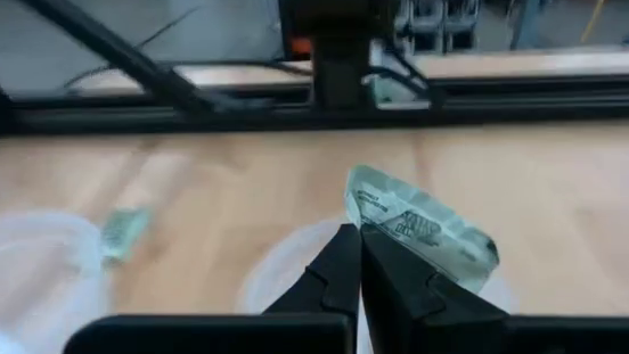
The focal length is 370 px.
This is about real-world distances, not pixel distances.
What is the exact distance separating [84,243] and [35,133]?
0.670 feet

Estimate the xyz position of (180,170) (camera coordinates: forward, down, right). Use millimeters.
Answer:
(303, -5, -109)

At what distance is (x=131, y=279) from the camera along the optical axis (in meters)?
0.219

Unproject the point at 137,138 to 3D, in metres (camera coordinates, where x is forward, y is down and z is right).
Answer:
(0.352, -0.037, -0.168)

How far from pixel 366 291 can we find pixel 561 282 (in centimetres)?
15.5

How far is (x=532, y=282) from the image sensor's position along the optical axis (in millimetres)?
191

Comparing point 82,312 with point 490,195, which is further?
point 490,195

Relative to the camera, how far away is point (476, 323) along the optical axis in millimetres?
41

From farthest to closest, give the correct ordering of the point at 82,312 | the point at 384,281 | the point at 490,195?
1. the point at 490,195
2. the point at 82,312
3. the point at 384,281

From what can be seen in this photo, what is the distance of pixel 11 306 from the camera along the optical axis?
0.211m

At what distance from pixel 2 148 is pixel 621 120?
563mm

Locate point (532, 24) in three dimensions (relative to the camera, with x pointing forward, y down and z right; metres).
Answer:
(1.907, -0.805, 1.152)

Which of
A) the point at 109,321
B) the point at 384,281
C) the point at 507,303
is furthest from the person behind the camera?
the point at 507,303

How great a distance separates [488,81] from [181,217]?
0.286 meters

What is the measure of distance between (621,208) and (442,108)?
14.4 cm

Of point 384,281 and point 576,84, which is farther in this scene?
point 576,84

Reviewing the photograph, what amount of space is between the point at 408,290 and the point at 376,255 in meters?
0.017

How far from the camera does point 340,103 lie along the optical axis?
0.324 metres

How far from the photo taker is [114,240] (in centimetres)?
24.4

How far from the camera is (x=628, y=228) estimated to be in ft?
0.695

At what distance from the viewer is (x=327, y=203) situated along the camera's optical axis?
25.5 centimetres

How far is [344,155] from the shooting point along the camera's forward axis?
0.297 meters

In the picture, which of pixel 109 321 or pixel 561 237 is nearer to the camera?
pixel 109 321
